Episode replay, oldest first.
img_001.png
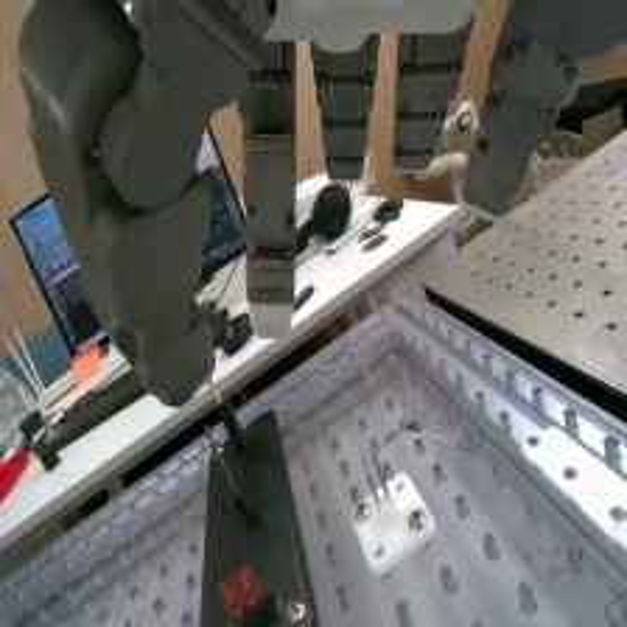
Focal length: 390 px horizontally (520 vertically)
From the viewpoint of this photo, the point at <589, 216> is 361 mm away.
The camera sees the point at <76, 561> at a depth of 359 mm.
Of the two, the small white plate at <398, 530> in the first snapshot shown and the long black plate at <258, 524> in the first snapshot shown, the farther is the long black plate.
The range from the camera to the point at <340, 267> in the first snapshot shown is 831 mm.
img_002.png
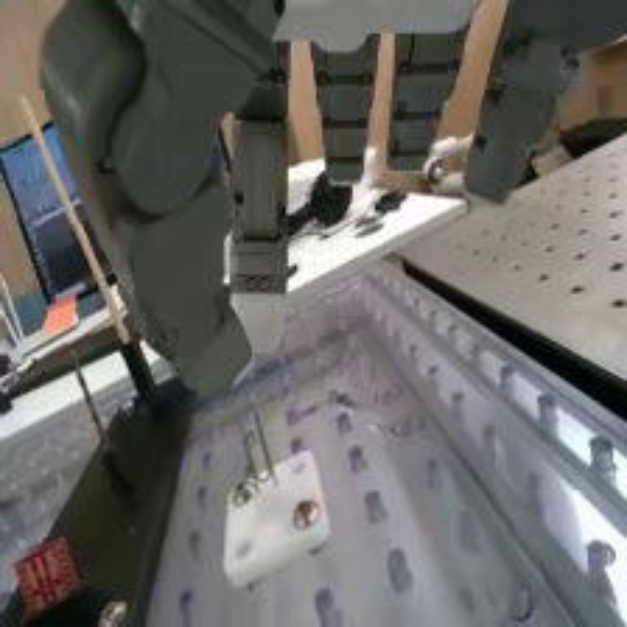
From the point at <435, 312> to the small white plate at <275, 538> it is 152 mm.
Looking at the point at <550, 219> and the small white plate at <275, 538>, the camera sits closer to the small white plate at <275, 538>.
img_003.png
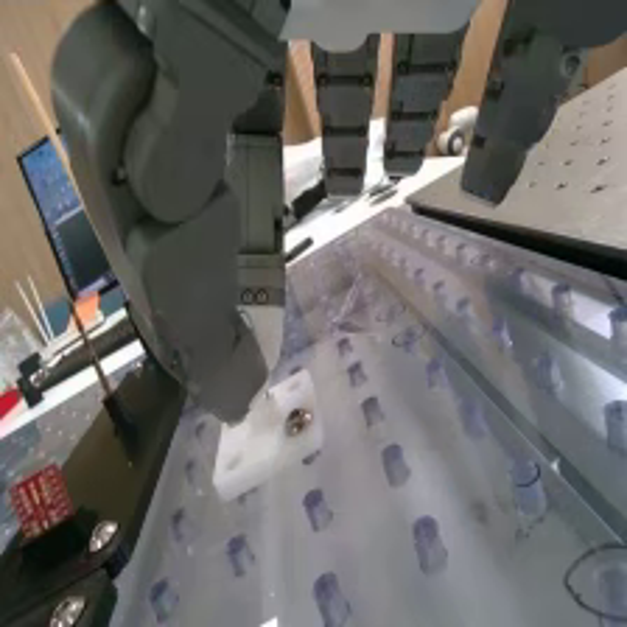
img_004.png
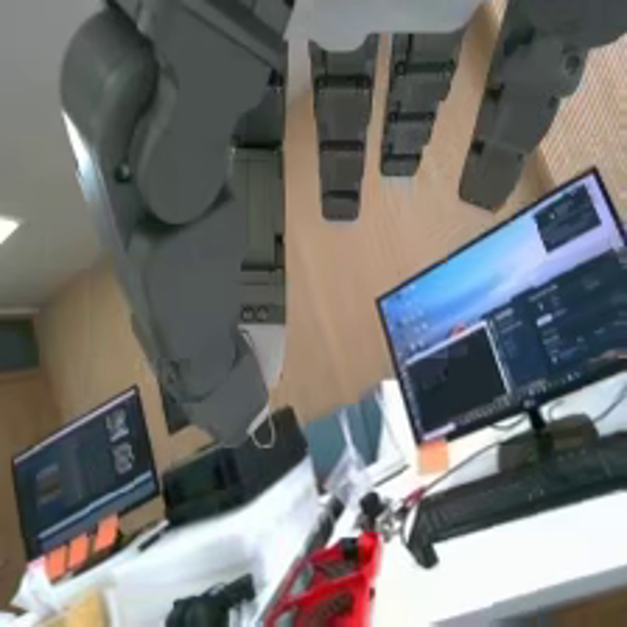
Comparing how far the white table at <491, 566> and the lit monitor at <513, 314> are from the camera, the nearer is the white table.
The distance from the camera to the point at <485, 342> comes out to 902 mm.
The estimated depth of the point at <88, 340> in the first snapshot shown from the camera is 1014 mm.
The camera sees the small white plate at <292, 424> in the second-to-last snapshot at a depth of 132 mm.
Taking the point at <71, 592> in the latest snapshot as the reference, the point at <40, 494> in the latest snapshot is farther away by 368 mm.
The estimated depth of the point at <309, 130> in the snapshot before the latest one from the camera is 2456 mm.
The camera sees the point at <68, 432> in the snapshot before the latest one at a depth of 280 mm.
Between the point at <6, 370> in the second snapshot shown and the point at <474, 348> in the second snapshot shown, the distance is 1124 mm.
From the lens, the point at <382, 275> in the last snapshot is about 2660 mm away.
